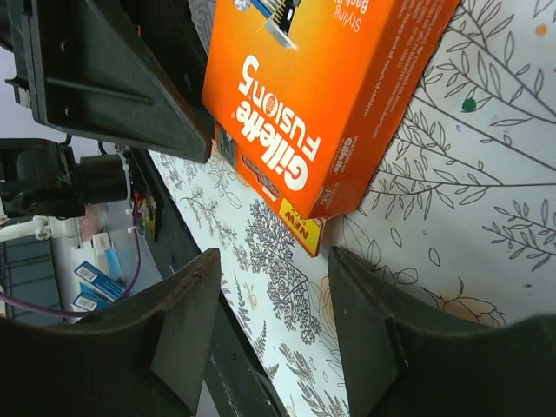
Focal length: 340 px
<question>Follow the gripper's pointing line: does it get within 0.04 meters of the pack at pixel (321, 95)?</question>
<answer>no</answer>
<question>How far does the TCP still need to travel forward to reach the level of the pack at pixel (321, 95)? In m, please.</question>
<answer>0.019 meters</answer>
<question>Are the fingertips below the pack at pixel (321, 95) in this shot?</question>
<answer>yes</answer>
